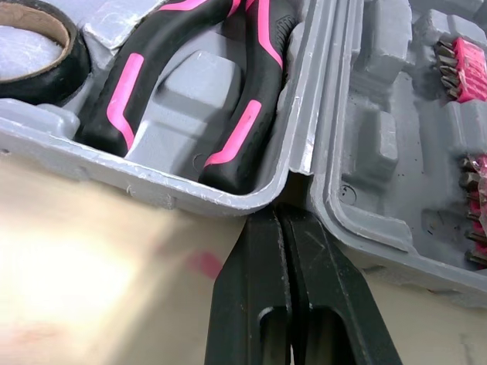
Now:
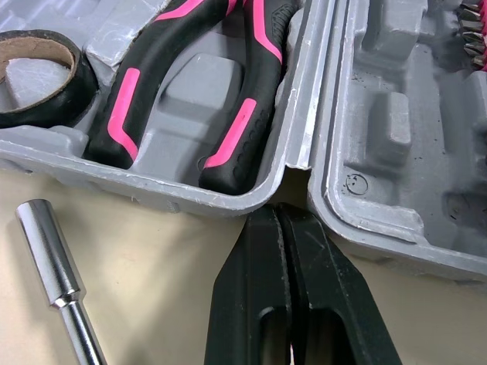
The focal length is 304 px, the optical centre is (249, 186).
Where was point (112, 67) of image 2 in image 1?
[111, 50]
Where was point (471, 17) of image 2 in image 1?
[447, 53]
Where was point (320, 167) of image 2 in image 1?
[322, 173]
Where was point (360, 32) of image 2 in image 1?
[355, 52]
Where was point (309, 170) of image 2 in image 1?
[311, 176]
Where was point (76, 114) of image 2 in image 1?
[65, 95]
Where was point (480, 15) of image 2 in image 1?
[454, 53]
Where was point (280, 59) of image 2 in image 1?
[281, 67]
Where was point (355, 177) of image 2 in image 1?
[345, 188]
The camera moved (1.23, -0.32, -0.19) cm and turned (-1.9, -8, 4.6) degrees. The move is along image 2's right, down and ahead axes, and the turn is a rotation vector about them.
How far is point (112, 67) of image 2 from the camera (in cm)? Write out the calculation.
Match in image 1: (111, 50)
Lens distortion: small
With the camera's turn undone = (111, 50) rotated by (1.9, 8, -4.6) degrees = (148, 55)
Disparity in x = 148 - 112 = 36 px
Pixels from centre = 148 - 249 = -101 px
Depth = (focal length * move right - pixels from centre * move ahead) / disparity = (304 * 1.23 - (-101) * (-0.19)) / 36 = (373.92 - 19.19) / 36 = 354.73 / 36 = 9.9 cm
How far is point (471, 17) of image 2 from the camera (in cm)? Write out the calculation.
Match in image 1: (447, 53)
Lens distortion: small
With the camera's turn undone = (447, 53) rotated by (1.9, 8, -4.6) degrees = (504, 6)
Disparity in x = 504 - 471 = 33 px
Pixels from centre = 504 - 249 = 255 px
Depth = (focal length * move right - pixels from centre * move ahead) / disparity = (304 * 1.23 - 255 * (-0.19)) / 33 = (373.92 - (-48.45)) / 33 = 422.37 / 33 = 12.8 cm
